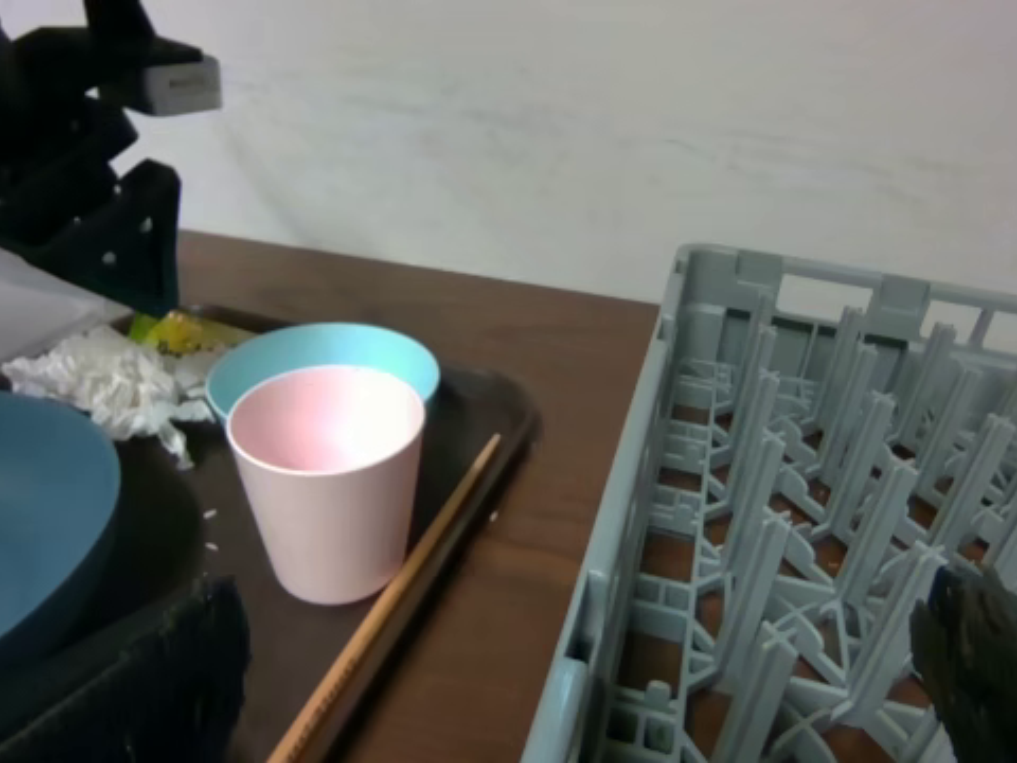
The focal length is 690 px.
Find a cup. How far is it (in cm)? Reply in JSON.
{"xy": [329, 420], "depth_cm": 30.4}
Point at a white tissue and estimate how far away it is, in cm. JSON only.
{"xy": [132, 384], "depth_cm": 37.0}
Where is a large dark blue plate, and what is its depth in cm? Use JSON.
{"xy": [9, 463], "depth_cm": 32.3}
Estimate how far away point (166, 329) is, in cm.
44.0
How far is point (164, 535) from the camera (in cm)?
31.8
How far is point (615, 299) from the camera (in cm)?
61.6
